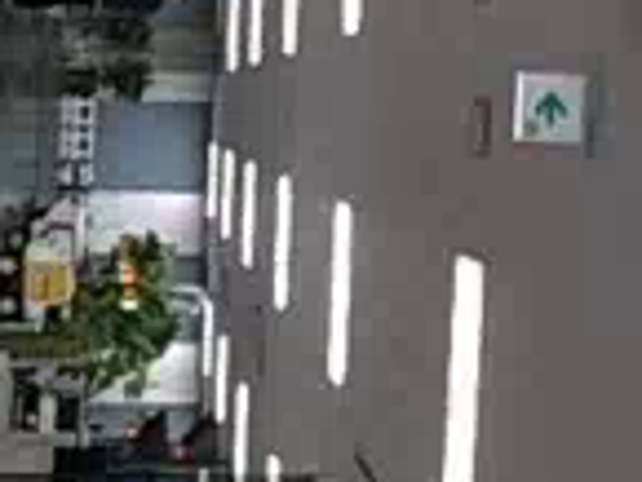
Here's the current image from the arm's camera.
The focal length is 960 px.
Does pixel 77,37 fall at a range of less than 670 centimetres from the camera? No
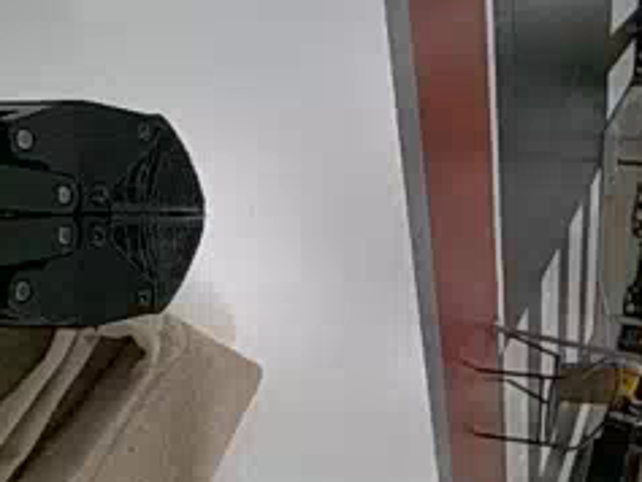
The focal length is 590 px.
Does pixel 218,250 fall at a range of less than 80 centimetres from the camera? Yes
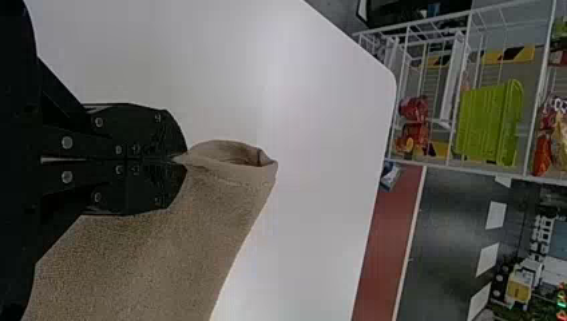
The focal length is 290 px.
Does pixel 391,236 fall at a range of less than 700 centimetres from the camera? Yes
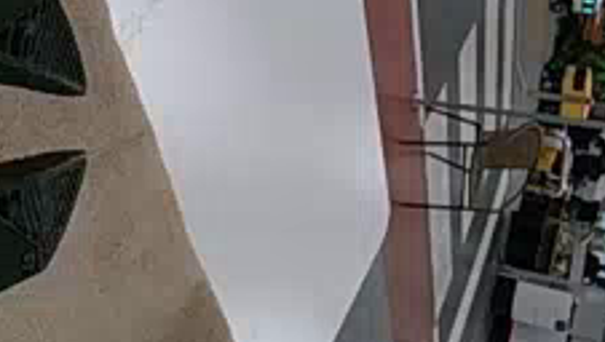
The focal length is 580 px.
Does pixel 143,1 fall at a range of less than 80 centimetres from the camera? Yes
